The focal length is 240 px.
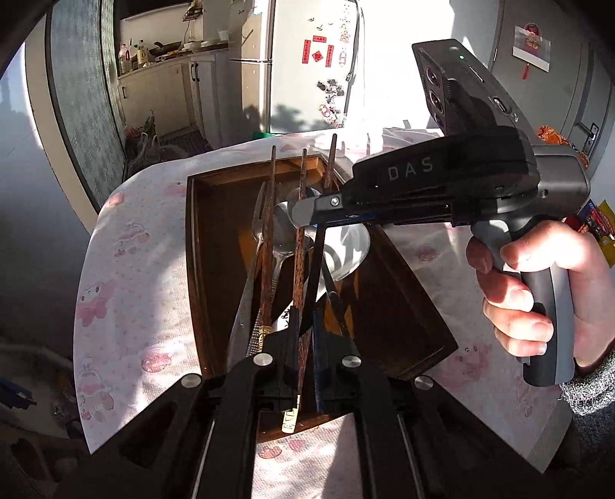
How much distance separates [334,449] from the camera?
0.123 m

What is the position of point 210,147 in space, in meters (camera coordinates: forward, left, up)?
(1.500, 0.694, 0.778)

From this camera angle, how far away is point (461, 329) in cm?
18.4

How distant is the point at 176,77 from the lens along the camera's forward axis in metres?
1.257

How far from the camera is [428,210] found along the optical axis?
0.339 ft

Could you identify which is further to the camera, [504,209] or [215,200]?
[215,200]

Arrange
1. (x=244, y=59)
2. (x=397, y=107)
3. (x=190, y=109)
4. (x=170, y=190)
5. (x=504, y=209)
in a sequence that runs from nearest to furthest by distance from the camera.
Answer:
1. (x=504, y=209)
2. (x=170, y=190)
3. (x=244, y=59)
4. (x=397, y=107)
5. (x=190, y=109)

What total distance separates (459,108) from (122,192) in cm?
40.4

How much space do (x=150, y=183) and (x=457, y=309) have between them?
1.405 feet

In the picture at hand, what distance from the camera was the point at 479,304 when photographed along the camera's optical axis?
0.666ft

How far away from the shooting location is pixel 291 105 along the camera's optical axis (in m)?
0.779

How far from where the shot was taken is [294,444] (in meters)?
0.124

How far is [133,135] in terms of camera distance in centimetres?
118.7

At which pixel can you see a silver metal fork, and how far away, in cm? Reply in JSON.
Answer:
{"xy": [258, 227], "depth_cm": 21.9}

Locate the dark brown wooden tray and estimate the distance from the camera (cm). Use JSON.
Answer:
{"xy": [204, 246], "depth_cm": 21.3}

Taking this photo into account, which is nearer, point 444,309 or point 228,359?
point 228,359

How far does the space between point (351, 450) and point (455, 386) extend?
104mm

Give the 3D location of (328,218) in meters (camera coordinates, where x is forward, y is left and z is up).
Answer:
(0.143, -0.014, 0.022)

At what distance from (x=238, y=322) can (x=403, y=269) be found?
0.469ft
